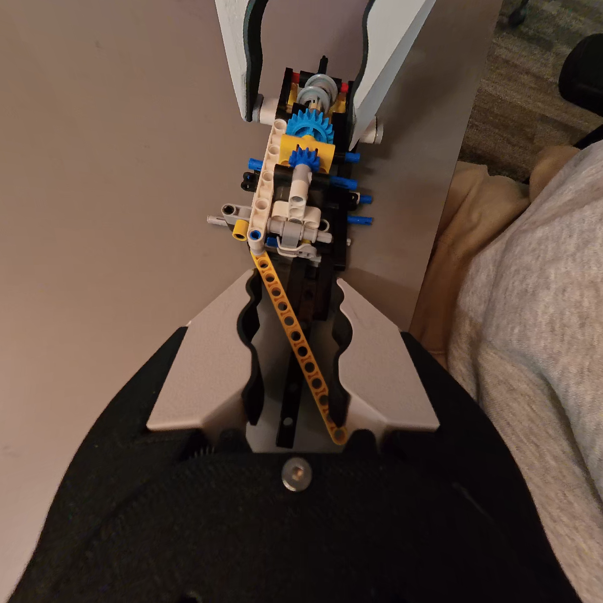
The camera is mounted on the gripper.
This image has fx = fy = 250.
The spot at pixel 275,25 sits eight inches from the camera.
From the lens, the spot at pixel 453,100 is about eight inches away.
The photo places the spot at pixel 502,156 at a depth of forty-three inches.
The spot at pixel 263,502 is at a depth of two inches.
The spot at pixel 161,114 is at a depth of seven inches.
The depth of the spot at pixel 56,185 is six inches.
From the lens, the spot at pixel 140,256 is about six inches away.
